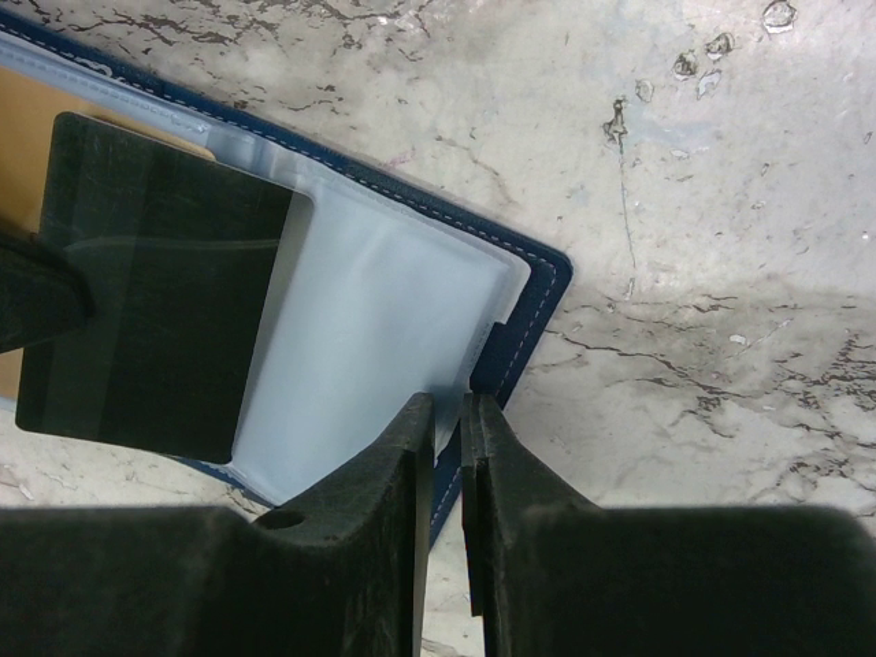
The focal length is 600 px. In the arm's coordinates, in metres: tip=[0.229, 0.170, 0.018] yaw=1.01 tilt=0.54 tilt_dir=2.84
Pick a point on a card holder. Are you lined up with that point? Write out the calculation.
Card holder: at (519, 267)
Going straight down, the gripper lands at: (455, 393)
Offset right in the picture ≈ 0.016 m
Offset up in the picture ≈ 0.034 m
Picture right, in the arm's axes = (cos(yaw), sin(yaw)) = (cos(1.01), sin(1.01)) = (0.532, 0.847)
Picture up, in the arm's axes = (-sin(yaw), cos(yaw)) = (-0.847, 0.532)
Move = offset right * picture right + offset up * picture up = 0.016 * (0.532, 0.847) + 0.034 * (-0.847, 0.532) = (-0.020, 0.032) m
Goal = tip + move = (0.229, 0.170) + (-0.020, 0.032) = (0.209, 0.202) m
Length of the move = sqrt((-0.020)^2 + 0.032^2) = 0.038 m
Lined up (within 0.02 m)? 0.038 >= 0.02, so no
